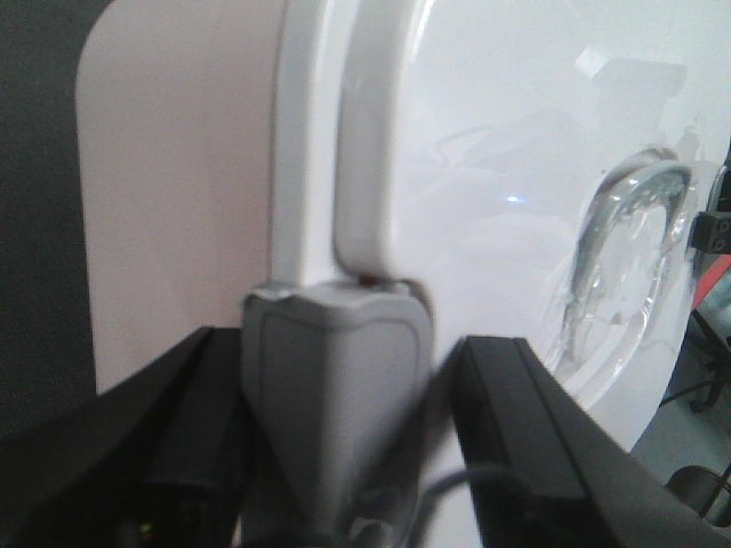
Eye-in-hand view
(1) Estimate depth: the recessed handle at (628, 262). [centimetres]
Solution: Depth: 18.5 cm.
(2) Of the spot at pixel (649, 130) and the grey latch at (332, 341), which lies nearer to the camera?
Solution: It's the grey latch at (332, 341).
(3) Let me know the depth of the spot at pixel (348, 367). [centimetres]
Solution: The depth is 8.5 cm.
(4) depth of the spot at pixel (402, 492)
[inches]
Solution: That's 4.4 in.
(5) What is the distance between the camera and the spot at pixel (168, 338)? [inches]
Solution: Maybe 4.7 in.
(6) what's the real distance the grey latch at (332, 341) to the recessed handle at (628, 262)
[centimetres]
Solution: I get 13.9 cm.
